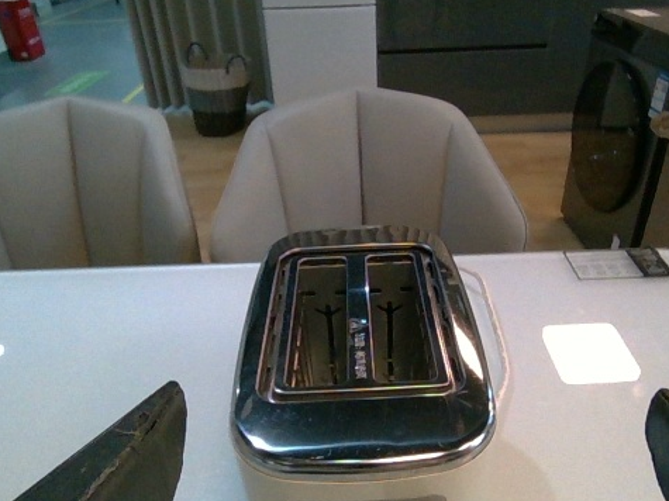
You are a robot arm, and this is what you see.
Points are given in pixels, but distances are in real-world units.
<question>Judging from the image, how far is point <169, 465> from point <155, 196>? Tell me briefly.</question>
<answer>They're about 88.0 centimetres apart.</answer>
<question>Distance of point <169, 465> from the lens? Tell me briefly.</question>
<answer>It's about 9.2 centimetres away.</answer>
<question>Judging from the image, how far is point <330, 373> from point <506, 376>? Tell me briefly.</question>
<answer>Just about 21.1 centimetres.</answer>
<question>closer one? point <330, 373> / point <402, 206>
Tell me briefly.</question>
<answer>I'd say point <330, 373>.</answer>
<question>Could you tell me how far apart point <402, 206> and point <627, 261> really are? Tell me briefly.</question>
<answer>About 36.1 centimetres apart.</answer>
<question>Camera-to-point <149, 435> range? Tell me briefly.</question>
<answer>Point <149, 435> sits about 8.4 centimetres away.</answer>
